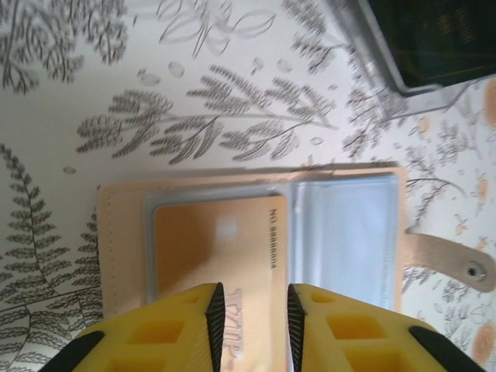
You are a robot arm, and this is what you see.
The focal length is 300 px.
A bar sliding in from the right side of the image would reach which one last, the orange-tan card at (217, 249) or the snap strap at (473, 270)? the orange-tan card
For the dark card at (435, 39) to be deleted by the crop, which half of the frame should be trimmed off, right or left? right
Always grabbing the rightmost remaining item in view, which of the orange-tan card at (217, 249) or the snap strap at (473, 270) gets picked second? the orange-tan card
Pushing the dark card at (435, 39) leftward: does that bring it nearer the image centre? yes
